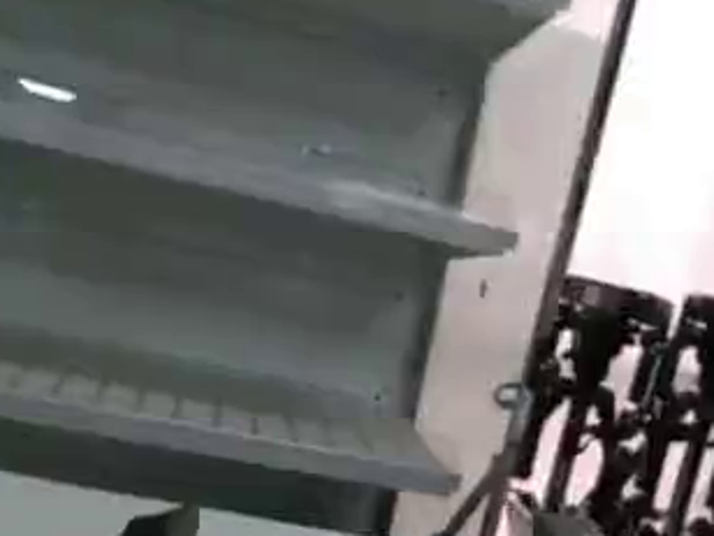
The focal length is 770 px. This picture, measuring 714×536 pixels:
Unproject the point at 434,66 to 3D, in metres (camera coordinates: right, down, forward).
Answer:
(0.142, -0.375, 1.484)

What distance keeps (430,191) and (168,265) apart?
1.686 feet

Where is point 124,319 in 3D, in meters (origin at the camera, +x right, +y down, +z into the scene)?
(-0.422, 0.093, 1.358)

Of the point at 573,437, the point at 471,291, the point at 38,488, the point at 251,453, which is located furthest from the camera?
the point at 471,291

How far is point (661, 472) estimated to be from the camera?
1.32 metres

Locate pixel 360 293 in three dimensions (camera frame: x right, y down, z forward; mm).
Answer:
(4, 51, 1446)

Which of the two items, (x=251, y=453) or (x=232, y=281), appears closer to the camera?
(x=251, y=453)

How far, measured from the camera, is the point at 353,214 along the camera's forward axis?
42.04 inches

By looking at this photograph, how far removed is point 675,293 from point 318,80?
3.294 ft

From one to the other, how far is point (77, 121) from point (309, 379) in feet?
2.18

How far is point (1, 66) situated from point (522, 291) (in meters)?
1.06

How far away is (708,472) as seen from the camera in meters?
1.51

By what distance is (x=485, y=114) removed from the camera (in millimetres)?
1518

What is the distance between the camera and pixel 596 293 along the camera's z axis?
1311 millimetres

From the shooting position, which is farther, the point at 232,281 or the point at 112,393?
the point at 232,281

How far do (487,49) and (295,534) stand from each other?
1.08m

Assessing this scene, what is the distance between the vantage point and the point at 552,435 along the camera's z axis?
1.43 m

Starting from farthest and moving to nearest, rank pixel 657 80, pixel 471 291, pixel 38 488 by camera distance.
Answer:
pixel 657 80 > pixel 471 291 > pixel 38 488

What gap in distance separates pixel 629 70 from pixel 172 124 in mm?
1027

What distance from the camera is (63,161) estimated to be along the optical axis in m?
1.32

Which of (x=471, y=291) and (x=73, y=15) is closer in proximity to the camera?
(x=73, y=15)

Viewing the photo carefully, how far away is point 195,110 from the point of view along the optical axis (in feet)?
4.60

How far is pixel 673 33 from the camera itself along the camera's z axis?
1800 millimetres
